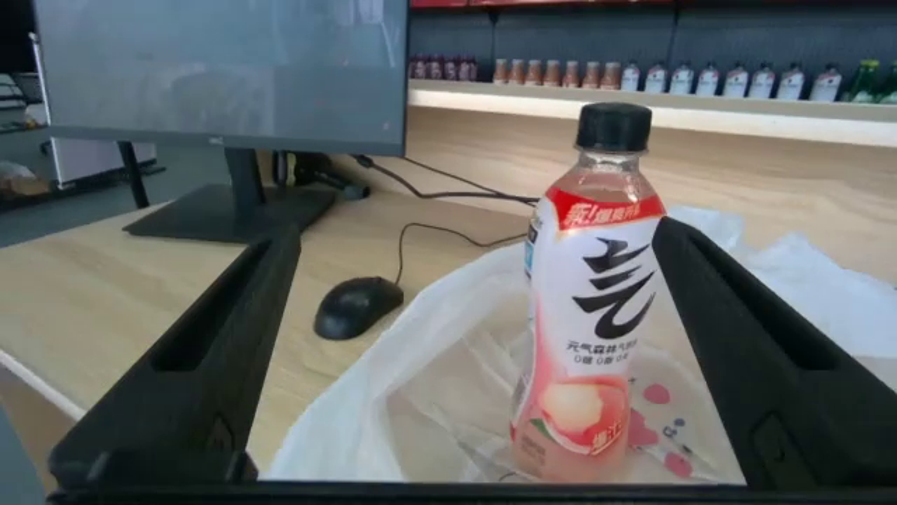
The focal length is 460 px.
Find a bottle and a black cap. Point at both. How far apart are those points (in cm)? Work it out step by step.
Bottle: pixel (593, 271), depth ≈ 18.7 cm
Black cap: pixel (614, 124), depth ≈ 17.4 cm
Offset in the image plane ≈ 5.7 cm
Depth offset = 18.7 − 17.4 = 1.3 cm
Straight-line distance = √(offset in the image plane² + depth offset²) = √(5.7² + 1.3²) = 5.8 cm
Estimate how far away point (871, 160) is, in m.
0.42
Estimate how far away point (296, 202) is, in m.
0.64
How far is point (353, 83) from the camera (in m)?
0.52
